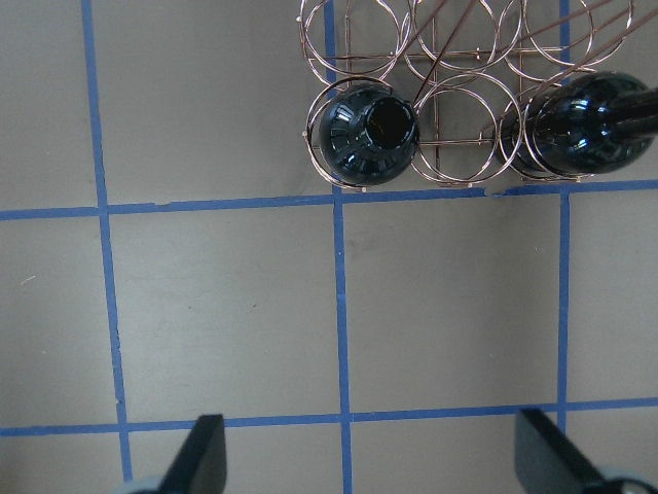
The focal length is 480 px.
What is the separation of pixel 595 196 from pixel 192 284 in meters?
0.43

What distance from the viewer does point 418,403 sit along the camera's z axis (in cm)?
52.1

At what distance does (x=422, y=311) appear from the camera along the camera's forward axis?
1.670 ft

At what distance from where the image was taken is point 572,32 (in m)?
0.48

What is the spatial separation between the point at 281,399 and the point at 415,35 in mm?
394

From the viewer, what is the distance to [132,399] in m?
0.52

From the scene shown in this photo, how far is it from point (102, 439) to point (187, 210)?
10.78 inches

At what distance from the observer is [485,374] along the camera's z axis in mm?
517

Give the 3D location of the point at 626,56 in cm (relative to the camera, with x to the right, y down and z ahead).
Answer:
(29.7, -19.1, 48.1)

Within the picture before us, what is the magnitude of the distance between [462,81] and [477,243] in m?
0.17

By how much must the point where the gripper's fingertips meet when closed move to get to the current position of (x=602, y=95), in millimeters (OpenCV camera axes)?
(168, -159, 156)

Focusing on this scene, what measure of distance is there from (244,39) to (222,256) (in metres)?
0.22

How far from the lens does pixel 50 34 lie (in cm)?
47.3

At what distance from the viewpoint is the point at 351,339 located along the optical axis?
1.680ft

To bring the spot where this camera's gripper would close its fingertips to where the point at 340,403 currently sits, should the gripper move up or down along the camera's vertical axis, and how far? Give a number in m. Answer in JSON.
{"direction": "down", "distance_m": 0.115}

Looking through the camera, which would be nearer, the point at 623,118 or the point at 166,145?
the point at 623,118

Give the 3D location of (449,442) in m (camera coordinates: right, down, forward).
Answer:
(0.127, 0.219, 0.526)

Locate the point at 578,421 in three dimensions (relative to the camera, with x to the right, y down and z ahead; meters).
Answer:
(0.269, 0.197, 0.524)

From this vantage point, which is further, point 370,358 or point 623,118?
point 370,358

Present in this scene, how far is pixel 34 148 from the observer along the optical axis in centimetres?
48.6

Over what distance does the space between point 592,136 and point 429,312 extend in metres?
0.25

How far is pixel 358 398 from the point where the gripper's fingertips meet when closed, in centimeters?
37.7

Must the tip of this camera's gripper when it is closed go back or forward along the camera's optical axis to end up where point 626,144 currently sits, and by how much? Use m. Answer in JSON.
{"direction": "forward", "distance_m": 0.154}

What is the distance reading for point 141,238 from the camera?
49.8 cm
